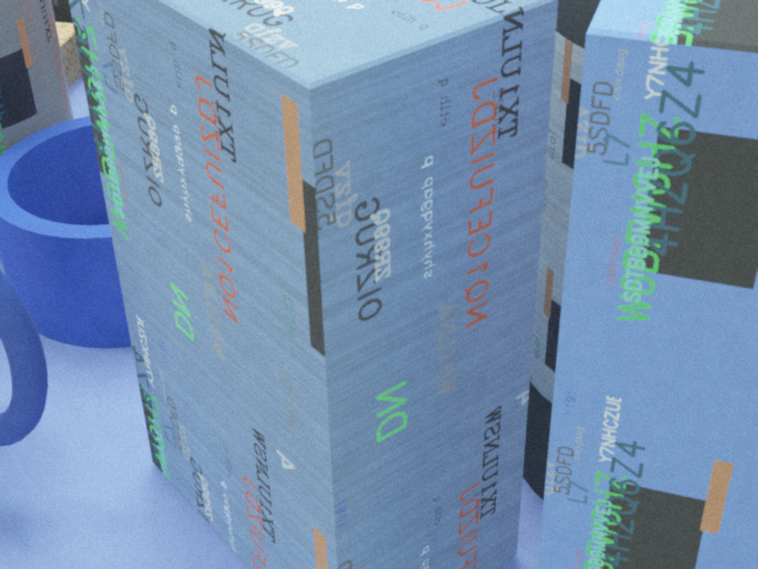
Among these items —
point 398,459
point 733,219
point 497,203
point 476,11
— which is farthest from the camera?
point 398,459

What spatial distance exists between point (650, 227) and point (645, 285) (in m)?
0.013

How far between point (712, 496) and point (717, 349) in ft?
0.122

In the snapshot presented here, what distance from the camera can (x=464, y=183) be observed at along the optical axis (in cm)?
25.2

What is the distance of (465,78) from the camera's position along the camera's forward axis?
0.779ft

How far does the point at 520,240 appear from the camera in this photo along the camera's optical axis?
27.4 centimetres

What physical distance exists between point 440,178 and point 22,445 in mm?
205

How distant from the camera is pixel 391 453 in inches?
11.06

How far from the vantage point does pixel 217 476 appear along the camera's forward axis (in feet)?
1.093

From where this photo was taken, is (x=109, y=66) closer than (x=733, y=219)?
No

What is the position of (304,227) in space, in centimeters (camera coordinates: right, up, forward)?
(-1.5, 1.1, 23.4)

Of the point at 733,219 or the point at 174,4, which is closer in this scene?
the point at 733,219

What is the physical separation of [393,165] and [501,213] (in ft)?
0.129

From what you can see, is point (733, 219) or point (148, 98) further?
point (148, 98)

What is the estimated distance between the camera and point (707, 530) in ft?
0.793

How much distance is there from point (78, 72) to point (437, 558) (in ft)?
1.253

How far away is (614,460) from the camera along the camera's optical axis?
0.239m

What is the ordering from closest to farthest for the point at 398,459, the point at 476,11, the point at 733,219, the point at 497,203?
the point at 733,219 < the point at 476,11 < the point at 497,203 < the point at 398,459

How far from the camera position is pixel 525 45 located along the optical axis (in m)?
0.244

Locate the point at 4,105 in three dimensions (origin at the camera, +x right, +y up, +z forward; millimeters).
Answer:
(-142, 68, 445)

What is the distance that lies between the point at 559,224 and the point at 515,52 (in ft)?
0.239

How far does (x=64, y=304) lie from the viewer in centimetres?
41.8

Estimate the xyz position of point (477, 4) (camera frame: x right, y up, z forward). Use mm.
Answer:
(20, 57, 241)
